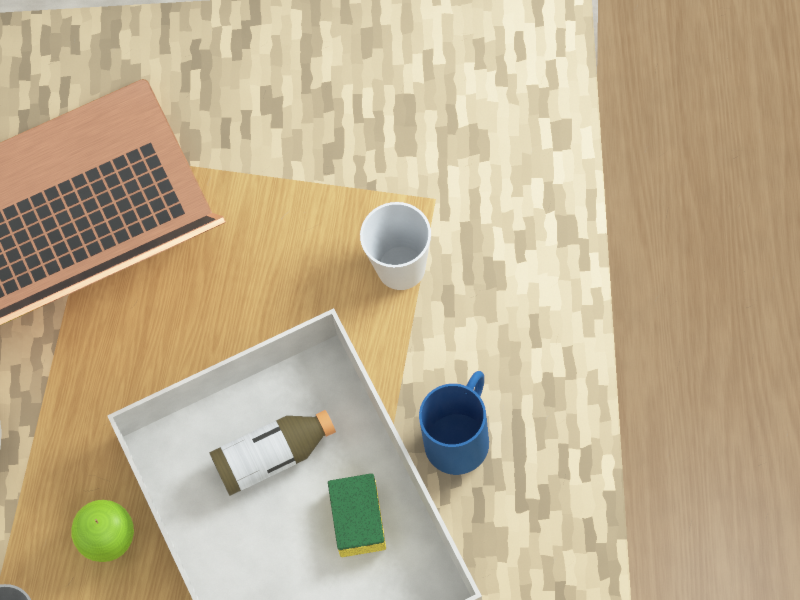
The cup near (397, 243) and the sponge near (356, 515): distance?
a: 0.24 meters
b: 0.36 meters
b
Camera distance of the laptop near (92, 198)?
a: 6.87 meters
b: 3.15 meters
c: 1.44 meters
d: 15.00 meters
b
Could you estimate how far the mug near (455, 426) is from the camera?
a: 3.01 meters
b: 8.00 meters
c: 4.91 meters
a
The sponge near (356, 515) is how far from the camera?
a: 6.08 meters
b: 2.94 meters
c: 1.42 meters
b
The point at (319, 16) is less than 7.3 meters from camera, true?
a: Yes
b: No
a
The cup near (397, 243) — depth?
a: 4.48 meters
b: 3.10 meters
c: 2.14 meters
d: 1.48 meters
b
